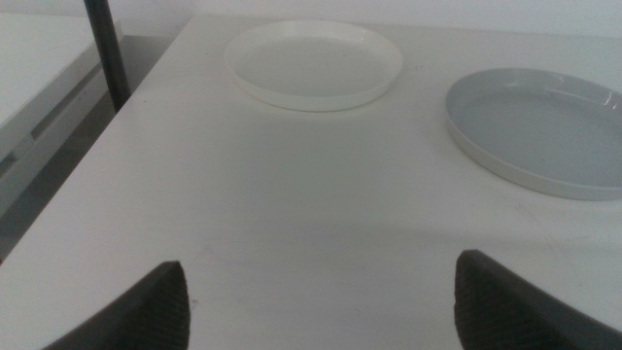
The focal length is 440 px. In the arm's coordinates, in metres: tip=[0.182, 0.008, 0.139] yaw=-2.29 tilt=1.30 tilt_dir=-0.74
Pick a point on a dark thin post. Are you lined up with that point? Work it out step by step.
Dark thin post: pixel (100, 17)
Where the gripper would land if it went straight down: below the picture
Gap right in the picture ≈ -0.172 m
Gap up in the picture ≈ 0.296 m
Picture right, in the arm's axes = (cos(yaw), sin(yaw)) = (cos(-2.29), sin(-2.29)) = (-0.659, -0.752)
Picture up, in the arm's axes = (-sin(yaw), cos(yaw)) = (0.752, -0.659)
Move = gap right · picture right + gap up · picture up = -0.172 · (-0.659, -0.752) + 0.296 · (0.752, -0.659) = (0.336, -0.066) m
Goal = tip + move = (0.182, 0.008) + (0.336, -0.066) = (0.518, -0.058) m
Length of the move = √(0.336² + (-0.066)²) = 0.342 m
Lined up (within 0.02 m)? 0.342 ≥ 0.02, so no
